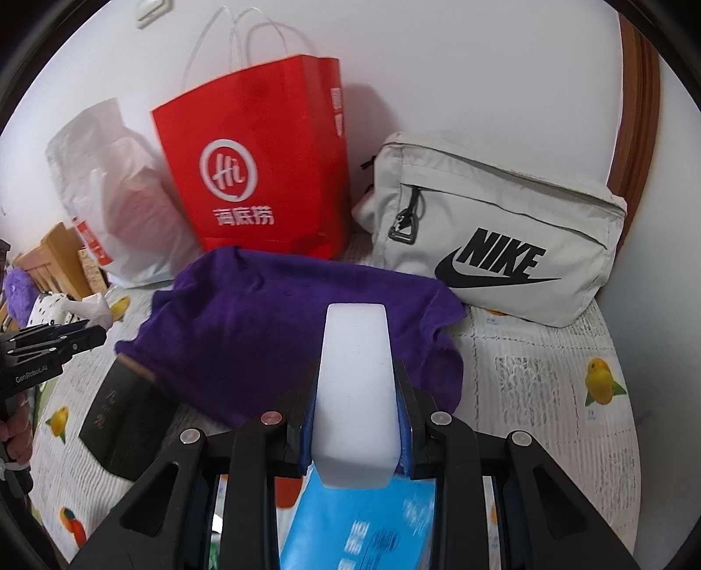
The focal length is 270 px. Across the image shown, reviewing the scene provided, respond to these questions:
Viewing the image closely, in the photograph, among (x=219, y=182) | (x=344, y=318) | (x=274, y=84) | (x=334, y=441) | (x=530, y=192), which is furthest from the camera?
(x=219, y=182)

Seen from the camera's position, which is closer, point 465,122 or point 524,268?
point 524,268

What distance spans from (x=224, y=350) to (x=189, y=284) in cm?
11.7

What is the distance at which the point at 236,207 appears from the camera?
311 millimetres

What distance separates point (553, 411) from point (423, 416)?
9.27 inches

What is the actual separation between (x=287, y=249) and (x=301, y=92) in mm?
199

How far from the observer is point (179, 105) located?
20.7 cm

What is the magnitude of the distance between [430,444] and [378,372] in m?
0.040

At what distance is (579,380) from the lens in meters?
0.222

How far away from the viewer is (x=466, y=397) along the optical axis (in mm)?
232

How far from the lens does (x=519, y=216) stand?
23.5 centimetres

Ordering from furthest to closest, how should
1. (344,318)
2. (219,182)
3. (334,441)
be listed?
(219,182) > (344,318) > (334,441)

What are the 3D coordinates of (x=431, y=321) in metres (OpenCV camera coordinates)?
(0.075, 0.023, 0.260)

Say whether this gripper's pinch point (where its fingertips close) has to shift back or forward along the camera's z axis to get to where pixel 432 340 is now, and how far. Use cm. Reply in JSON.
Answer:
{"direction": "forward", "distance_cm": 10.7}

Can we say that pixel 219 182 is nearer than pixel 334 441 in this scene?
No

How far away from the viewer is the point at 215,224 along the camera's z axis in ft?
1.119

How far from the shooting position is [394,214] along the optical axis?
299 mm

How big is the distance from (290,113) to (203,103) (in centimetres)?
11.4

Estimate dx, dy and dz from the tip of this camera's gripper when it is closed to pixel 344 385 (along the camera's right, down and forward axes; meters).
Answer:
(-0.006, -0.004, -0.031)

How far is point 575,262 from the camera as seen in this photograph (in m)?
0.225

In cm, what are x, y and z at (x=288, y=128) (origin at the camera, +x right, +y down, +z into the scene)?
(-6.9, -17.3, 22.8)

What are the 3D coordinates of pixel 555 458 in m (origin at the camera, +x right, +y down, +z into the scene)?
(0.191, 0.154, 0.171)

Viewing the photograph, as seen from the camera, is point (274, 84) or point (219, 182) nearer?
point (274, 84)

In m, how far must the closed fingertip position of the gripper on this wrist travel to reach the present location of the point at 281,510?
0.163

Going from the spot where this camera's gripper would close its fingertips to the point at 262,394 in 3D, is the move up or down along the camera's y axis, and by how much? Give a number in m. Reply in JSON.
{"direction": "down", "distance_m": 0.059}

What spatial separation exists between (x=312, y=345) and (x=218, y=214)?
0.224m

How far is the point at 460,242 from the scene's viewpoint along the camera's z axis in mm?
262
